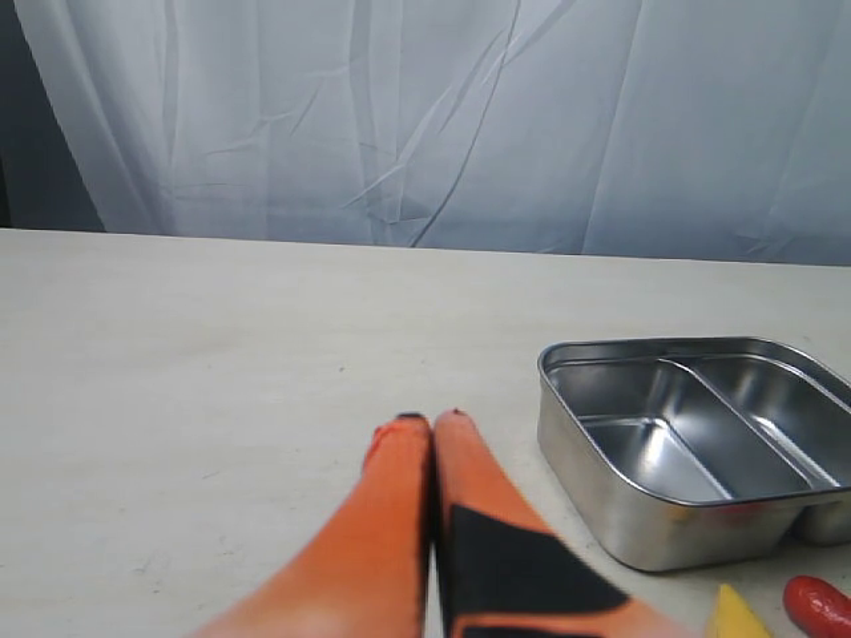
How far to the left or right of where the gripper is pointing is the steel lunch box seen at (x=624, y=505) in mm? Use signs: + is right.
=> 103
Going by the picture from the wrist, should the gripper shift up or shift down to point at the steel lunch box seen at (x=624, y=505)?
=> down
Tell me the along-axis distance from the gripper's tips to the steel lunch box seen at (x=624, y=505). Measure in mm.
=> 182
